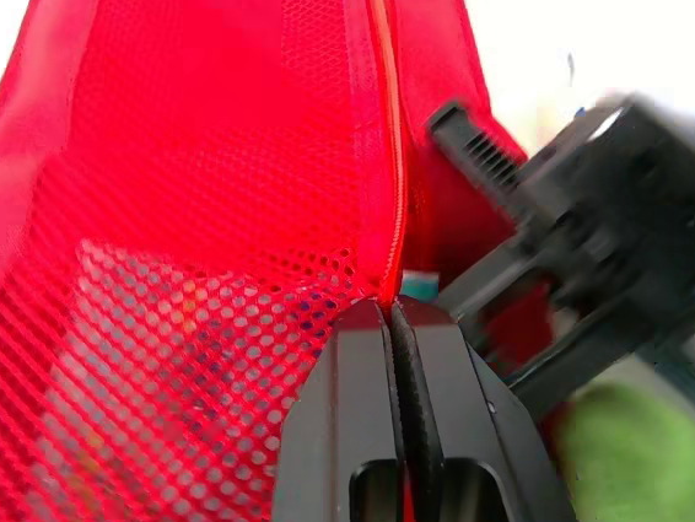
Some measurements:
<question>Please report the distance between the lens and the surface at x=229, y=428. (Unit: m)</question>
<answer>0.096</answer>
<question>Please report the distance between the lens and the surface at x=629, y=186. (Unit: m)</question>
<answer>0.095</answer>
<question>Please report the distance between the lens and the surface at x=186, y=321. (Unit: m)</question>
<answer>0.110</answer>
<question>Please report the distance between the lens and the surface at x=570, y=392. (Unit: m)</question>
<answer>0.102</answer>
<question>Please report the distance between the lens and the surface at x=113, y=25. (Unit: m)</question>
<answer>0.165</answer>
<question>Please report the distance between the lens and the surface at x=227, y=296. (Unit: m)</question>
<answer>0.112</answer>
